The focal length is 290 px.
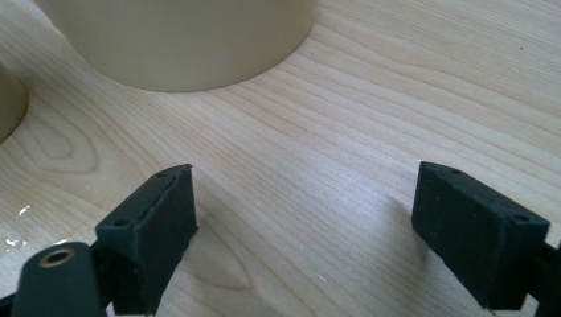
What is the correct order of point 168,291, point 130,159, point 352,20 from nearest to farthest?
point 168,291 < point 130,159 < point 352,20

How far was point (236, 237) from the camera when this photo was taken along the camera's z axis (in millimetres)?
100

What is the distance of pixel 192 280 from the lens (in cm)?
9.3

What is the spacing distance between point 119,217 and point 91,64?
4.19 inches

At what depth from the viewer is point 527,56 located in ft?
0.472

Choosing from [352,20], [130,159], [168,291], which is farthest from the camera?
[352,20]

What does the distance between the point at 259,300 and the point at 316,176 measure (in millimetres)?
48

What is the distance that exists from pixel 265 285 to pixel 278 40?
0.101m

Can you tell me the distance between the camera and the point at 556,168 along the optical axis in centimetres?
11.3

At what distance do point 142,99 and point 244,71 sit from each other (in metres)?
0.048

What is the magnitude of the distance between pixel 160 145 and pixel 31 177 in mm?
50

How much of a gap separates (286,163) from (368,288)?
0.173 feet

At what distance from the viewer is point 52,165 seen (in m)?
0.113

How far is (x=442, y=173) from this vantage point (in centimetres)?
7.8

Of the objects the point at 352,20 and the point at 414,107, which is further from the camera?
the point at 352,20

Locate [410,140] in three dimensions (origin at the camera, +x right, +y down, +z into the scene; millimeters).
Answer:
(55, -8, 119)

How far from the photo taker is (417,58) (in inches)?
5.61

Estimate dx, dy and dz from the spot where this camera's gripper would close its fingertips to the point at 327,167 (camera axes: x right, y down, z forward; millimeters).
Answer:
(10, -5, 1)

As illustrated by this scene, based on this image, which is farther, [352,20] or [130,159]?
[352,20]

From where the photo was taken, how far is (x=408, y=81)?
5.32 inches

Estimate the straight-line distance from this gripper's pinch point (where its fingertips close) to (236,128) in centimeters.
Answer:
3.6

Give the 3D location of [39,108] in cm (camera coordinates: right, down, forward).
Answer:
(-10.6, -2.2, 12.6)

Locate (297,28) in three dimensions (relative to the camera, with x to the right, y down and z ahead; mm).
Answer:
(8, -61, 134)

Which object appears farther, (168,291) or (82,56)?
(82,56)

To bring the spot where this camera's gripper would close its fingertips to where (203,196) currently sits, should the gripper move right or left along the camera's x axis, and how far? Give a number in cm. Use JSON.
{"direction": "left", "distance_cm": 3.7}

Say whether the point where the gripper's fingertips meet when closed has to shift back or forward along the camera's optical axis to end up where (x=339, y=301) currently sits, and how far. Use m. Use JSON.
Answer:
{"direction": "back", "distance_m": 0.022}

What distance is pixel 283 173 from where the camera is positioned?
11.2cm
